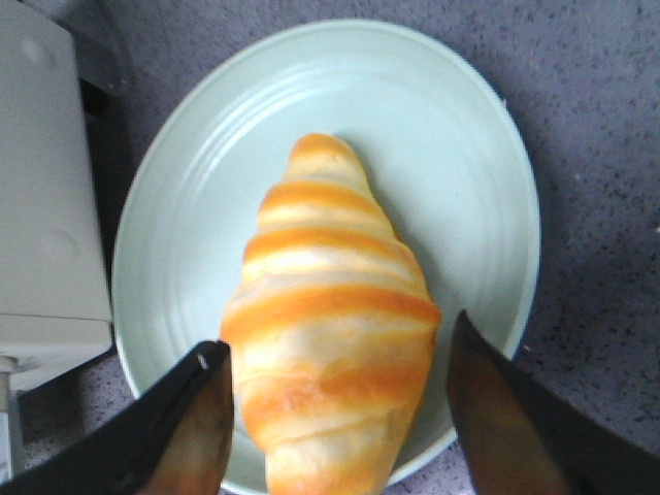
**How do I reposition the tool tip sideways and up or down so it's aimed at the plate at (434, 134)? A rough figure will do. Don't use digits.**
right four centimetres / up four centimetres

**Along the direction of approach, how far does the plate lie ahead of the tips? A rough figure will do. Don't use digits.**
eleven centimetres

